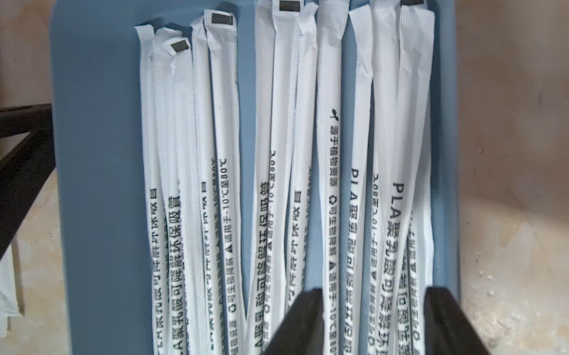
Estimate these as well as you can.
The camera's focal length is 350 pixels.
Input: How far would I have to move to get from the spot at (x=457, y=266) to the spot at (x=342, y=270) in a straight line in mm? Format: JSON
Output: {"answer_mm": 55}
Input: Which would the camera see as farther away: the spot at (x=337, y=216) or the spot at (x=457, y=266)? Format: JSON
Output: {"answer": "spot at (x=337, y=216)"}
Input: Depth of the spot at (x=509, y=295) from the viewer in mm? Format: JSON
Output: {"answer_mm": 142}
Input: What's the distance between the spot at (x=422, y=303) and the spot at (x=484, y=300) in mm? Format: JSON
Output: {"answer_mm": 28}
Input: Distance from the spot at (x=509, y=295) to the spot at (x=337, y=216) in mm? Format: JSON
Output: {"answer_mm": 84}
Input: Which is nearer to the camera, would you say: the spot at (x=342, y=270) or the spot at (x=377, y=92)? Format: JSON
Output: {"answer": "spot at (x=377, y=92)"}
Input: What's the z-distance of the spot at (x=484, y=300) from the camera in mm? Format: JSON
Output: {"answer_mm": 147}
